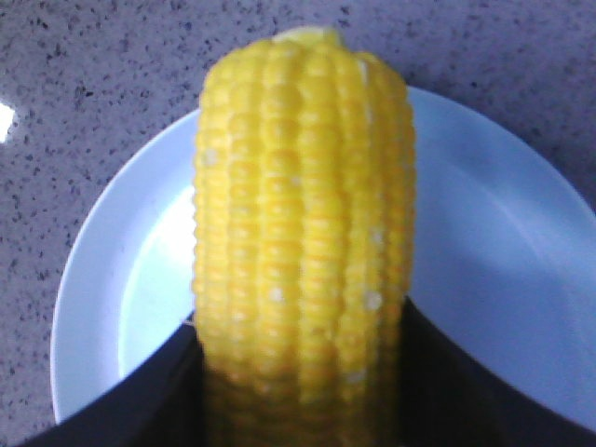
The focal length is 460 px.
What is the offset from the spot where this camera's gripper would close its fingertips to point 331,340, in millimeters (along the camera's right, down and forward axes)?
(4, -8, -31)

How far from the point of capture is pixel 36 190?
0.184 meters

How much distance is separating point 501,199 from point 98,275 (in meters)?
0.139

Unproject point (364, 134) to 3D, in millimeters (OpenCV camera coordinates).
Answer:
(13, -15, 88)

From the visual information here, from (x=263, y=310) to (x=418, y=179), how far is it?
0.296 ft

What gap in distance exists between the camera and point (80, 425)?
0.210 ft

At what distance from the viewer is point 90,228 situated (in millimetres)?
158

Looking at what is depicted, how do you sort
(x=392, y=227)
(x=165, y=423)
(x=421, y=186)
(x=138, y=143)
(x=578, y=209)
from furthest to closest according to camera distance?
(x=138, y=143) > (x=421, y=186) > (x=578, y=209) > (x=392, y=227) > (x=165, y=423)

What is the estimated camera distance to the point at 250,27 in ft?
0.556

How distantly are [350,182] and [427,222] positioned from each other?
0.255ft

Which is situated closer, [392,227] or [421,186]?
[392,227]

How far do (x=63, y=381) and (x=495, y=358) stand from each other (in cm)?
14.7

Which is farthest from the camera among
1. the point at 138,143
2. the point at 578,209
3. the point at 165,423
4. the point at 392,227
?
the point at 138,143

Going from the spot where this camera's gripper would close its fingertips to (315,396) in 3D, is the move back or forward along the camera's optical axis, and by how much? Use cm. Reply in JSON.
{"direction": "back", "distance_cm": 3.3}

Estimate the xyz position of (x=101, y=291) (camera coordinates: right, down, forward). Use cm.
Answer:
(-7.0, 2.9, 16.6)

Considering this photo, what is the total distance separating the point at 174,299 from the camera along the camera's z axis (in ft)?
0.556

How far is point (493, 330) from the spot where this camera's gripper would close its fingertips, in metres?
0.072

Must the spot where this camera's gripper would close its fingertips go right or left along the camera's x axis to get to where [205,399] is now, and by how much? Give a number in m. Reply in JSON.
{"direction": "left", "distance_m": 0.017}

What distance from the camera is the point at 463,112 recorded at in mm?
137

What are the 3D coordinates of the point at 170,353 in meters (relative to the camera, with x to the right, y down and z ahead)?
(-0.023, 0.026, 0.086)

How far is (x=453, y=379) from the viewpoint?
80 mm

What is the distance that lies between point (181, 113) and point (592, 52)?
14.2cm

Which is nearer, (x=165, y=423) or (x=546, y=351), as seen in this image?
(x=165, y=423)

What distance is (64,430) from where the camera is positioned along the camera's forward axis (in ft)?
0.206

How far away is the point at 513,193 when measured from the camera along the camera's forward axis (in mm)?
142

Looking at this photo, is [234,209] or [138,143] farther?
[138,143]

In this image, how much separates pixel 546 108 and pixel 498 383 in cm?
11.0
